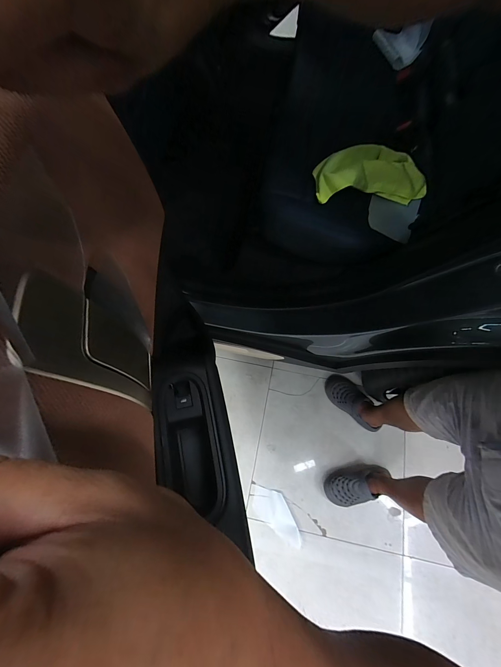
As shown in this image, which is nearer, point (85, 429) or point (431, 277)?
point (85, 429)

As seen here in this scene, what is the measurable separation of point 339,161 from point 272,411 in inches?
36.05

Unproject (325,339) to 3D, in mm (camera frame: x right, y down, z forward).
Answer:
(212, 18, 761)

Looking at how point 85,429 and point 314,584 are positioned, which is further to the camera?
point 314,584

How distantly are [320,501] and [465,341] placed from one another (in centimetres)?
85.1

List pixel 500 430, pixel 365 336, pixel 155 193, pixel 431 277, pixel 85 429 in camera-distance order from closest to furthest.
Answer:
1. pixel 85 429
2. pixel 155 193
3. pixel 500 430
4. pixel 431 277
5. pixel 365 336

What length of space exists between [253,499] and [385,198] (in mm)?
1125

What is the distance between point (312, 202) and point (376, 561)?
126.6 centimetres

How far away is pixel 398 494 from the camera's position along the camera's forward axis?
886 millimetres

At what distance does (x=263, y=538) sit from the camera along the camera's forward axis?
3.286ft

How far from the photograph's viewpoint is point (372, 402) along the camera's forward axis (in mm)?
1095

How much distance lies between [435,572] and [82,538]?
1.437 meters

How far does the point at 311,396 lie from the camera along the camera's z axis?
1181 mm

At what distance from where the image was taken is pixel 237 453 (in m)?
1.066

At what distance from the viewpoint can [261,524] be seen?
1.019 m

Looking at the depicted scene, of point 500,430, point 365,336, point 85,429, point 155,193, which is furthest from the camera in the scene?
point 365,336

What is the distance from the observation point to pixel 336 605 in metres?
0.936

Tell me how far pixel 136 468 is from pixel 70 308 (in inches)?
4.09

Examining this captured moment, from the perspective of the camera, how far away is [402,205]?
0.752 metres

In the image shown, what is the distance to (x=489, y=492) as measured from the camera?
18.42 inches

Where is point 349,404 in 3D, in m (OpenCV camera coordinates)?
(0.404, 0.290, 1.099)

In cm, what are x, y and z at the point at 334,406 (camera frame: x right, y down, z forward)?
(36.3, 31.4, 115.7)
